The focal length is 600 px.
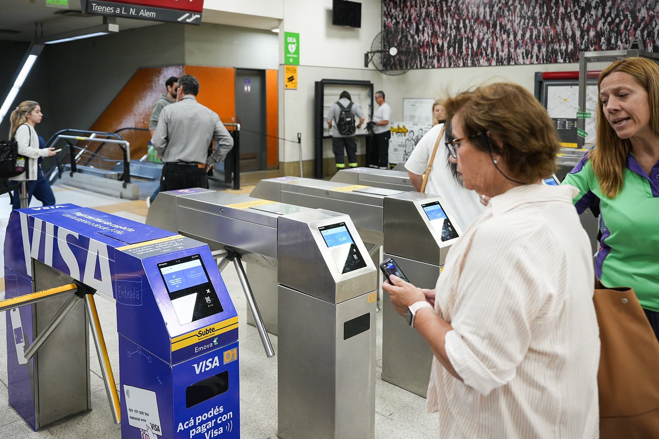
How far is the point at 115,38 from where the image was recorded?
1130 cm

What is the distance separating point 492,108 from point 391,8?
31.2 feet

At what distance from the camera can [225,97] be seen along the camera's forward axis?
32.1 ft

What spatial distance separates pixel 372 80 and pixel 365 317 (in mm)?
8201

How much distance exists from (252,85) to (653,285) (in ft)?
31.1

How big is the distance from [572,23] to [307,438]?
770cm

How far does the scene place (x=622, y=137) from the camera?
1.62 m

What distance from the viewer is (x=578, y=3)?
8.20 metres

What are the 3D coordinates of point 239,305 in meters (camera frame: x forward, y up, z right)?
(3.91, -0.56, -0.59)

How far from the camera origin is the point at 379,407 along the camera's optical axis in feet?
8.60

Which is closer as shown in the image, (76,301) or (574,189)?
(574,189)

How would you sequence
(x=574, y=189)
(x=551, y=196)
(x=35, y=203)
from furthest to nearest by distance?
1. (x=35, y=203)
2. (x=574, y=189)
3. (x=551, y=196)

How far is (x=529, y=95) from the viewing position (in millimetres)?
1065

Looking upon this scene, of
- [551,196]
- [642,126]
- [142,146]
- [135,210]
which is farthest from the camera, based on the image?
[142,146]

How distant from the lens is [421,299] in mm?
1133

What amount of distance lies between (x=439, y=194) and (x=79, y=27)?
965 cm

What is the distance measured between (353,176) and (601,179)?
2.76m

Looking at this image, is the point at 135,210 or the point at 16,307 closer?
the point at 16,307

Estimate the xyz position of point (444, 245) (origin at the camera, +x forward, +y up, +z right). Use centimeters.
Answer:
(258, -11, 49)

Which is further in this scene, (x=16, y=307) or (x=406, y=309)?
(x=16, y=307)

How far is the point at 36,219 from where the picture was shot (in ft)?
6.99

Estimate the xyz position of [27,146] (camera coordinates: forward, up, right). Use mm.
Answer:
(5065, 629, -2587)

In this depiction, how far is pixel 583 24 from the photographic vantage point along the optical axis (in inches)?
322
